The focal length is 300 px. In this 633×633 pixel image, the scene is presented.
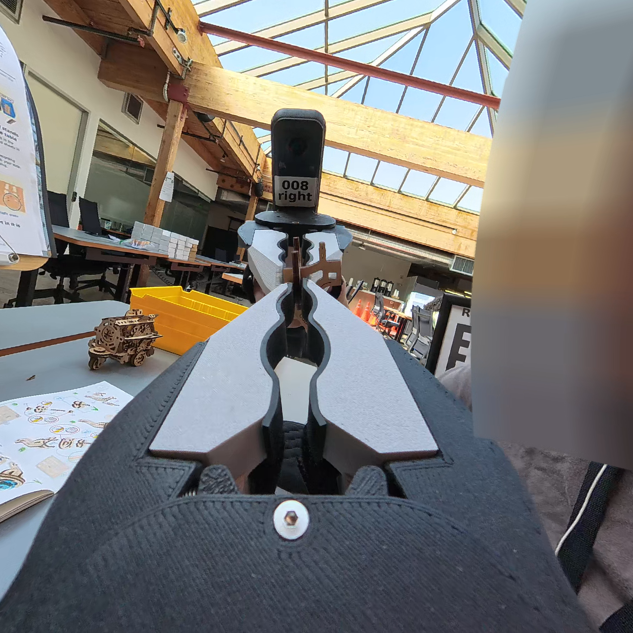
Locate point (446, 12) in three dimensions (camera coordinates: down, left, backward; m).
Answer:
(-4.774, -2.010, -4.743)

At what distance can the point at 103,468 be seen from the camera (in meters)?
0.06

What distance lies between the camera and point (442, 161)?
4.25 m

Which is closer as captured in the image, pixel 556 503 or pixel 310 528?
pixel 310 528

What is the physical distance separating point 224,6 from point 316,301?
6.14m

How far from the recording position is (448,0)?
4591 mm

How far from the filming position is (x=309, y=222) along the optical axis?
0.26 meters

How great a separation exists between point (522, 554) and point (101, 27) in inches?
245.65

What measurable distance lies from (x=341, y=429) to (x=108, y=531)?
0.154 feet

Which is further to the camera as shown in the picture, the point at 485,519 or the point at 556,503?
the point at 556,503

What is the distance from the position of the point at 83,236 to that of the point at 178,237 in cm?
111.1

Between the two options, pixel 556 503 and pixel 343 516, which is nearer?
pixel 343 516

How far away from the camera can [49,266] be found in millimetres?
2266

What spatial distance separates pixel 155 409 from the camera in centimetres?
7.2

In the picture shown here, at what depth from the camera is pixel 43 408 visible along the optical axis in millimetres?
312

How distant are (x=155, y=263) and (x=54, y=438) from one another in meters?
3.02

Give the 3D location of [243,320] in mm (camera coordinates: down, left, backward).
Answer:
(1, 26, -104)

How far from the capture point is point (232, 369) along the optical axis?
0.277 feet

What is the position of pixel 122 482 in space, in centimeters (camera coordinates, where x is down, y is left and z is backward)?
(3.3, 3.9, -5.8)

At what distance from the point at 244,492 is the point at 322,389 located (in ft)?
0.90

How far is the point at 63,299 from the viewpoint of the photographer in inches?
103.29
